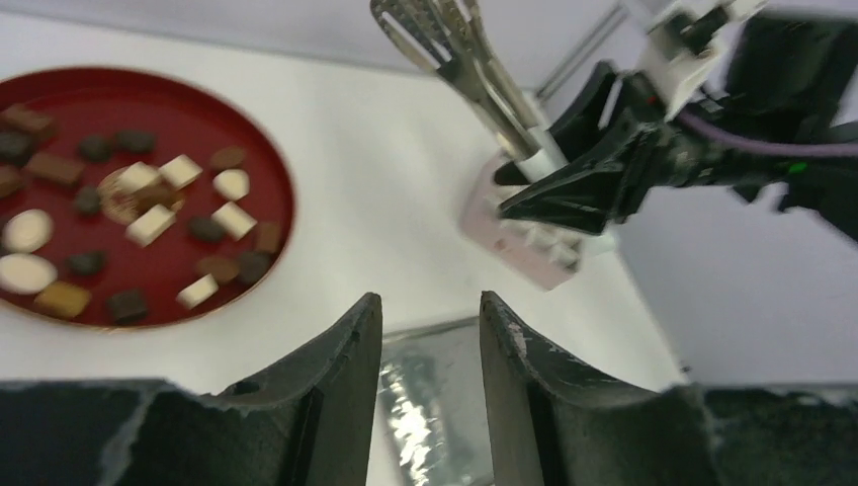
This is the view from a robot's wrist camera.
the chocolate at (49, 167) depth along approach from the jaw tips = 22.4 cm
left or right from the fingertips to the chocolate at (49, 167) = left
